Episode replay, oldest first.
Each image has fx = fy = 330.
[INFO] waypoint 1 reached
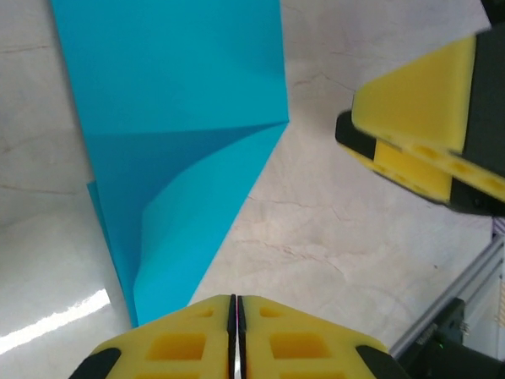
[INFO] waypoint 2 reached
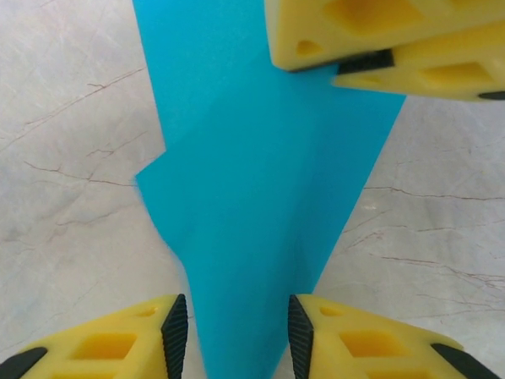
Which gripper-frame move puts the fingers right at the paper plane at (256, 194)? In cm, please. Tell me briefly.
Move the gripper 1 centimeter to the right, 2 centimeters up and 4 centimeters forward.
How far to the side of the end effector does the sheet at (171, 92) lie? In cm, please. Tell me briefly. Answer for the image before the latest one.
3 centimeters to the left, more or less.
